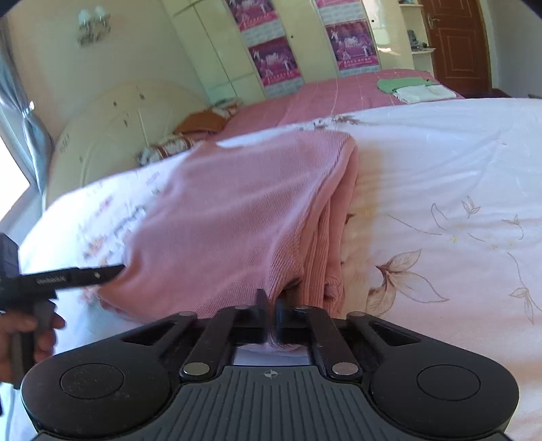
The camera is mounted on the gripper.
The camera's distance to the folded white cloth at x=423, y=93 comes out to 89.8 centimeters.
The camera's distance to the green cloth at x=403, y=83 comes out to 105.9 centimeters.
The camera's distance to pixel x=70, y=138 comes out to 100.5 centimeters.
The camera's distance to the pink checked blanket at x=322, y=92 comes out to 136.9 centimeters.
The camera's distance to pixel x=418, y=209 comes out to 19.0 centimeters.
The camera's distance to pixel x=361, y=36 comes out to 160.2 centimeters.
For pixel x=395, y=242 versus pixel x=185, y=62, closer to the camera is pixel x=395, y=242.
